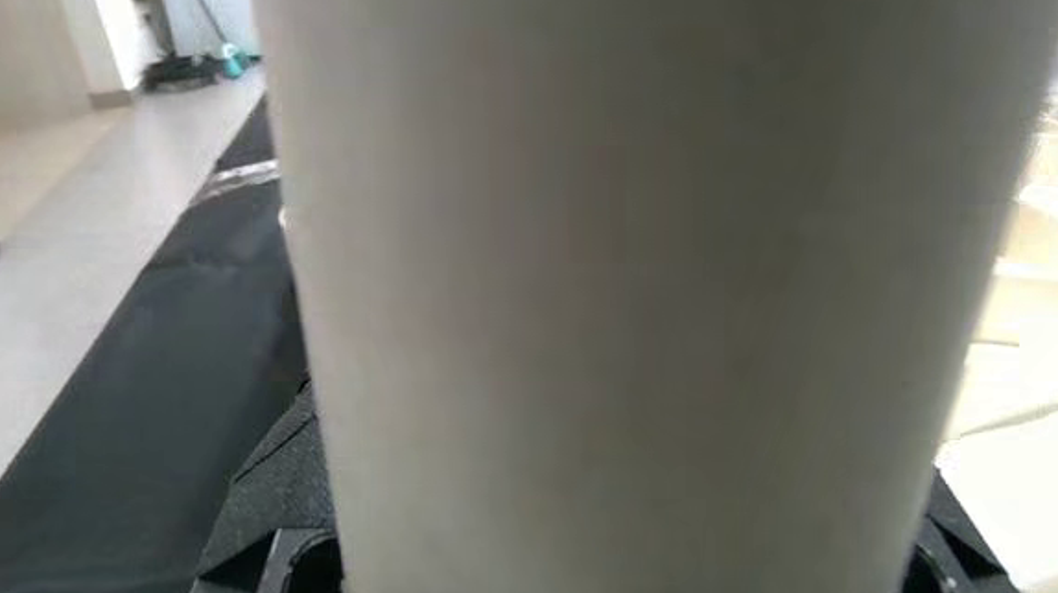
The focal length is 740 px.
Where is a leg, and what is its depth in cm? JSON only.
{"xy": [618, 197], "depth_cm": 4.3}
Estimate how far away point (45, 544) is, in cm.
25.1
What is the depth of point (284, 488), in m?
0.068
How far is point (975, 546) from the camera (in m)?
0.064
